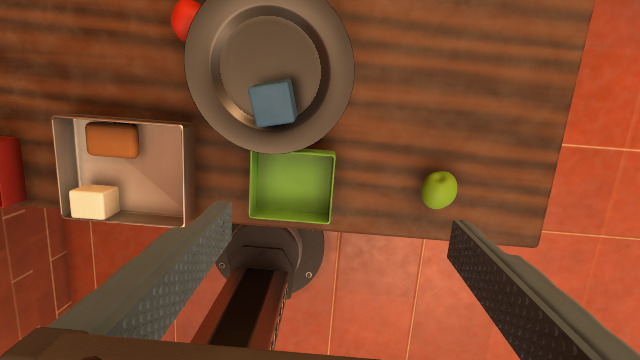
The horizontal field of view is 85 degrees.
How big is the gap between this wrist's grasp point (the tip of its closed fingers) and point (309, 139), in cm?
36.3

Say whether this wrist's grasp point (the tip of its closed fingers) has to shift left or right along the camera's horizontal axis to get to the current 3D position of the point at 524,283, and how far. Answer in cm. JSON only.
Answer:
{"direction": "right", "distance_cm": 6.6}

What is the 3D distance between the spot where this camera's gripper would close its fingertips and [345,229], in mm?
445

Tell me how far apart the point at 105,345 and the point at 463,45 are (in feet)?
2.037

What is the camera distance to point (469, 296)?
1519mm

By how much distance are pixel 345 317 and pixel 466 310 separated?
53.5cm

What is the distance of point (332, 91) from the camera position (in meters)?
0.527

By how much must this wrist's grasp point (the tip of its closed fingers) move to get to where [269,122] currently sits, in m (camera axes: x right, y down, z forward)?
(-0.087, -0.115, 0.309)

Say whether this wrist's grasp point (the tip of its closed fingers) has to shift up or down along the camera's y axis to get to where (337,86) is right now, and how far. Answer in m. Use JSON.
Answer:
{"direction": "up", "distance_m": 0.170}

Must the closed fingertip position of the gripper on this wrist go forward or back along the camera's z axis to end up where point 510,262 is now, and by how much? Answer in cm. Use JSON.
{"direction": "back", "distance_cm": 5.8}

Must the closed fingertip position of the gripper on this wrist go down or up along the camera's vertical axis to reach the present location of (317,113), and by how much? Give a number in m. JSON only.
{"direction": "up", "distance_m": 0.133}

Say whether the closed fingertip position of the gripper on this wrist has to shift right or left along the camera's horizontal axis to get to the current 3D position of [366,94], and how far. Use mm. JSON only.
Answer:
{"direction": "right", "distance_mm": 67}

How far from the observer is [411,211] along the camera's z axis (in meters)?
0.632

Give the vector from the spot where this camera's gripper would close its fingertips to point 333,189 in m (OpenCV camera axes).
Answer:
(0.012, -0.012, 0.422)

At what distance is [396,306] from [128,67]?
1.385 meters

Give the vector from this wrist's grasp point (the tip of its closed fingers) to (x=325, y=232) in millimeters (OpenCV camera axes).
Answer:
(11, 194, 1271)

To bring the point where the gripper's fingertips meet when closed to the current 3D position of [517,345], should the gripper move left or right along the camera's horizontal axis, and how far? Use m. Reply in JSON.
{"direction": "right", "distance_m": 0.061}

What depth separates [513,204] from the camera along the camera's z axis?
62.2 cm

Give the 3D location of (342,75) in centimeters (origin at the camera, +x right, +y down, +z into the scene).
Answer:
(3.3, -15.5, 51.7)

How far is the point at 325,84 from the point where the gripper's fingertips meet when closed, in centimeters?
36.6
